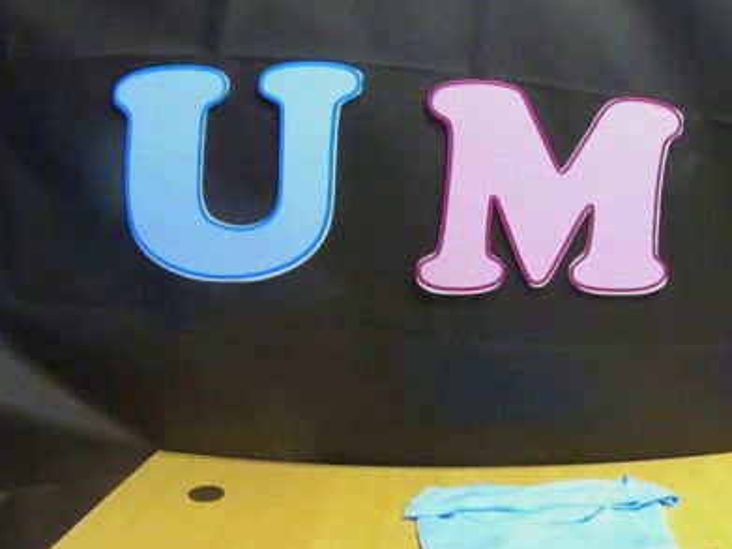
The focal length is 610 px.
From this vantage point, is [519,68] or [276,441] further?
[276,441]

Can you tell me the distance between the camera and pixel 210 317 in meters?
0.815

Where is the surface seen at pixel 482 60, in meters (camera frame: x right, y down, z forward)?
(0.136, -0.321, 0.749)

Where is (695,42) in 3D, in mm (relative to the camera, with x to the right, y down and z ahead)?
(447, -396, 725)

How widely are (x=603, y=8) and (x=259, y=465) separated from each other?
0.907m

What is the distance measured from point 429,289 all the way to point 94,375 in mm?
524

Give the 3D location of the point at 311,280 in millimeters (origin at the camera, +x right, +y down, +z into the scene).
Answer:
(-73, 8, 800)

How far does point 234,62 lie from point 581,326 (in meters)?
0.628

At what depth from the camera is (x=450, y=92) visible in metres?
0.755

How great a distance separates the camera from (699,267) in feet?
2.534

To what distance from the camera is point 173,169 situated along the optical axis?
2.525 ft

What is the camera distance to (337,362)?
827 mm

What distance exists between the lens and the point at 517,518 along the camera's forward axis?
0.684 metres

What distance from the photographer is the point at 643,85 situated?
74.1 cm

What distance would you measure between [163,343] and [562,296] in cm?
56.3

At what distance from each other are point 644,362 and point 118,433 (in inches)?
32.40

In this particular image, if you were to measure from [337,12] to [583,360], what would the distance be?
2.120 ft

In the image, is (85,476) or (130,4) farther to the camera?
(85,476)

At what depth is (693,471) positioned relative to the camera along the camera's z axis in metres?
0.777

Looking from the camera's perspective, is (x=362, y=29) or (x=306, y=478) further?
(x=306, y=478)

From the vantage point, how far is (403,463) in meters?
0.871
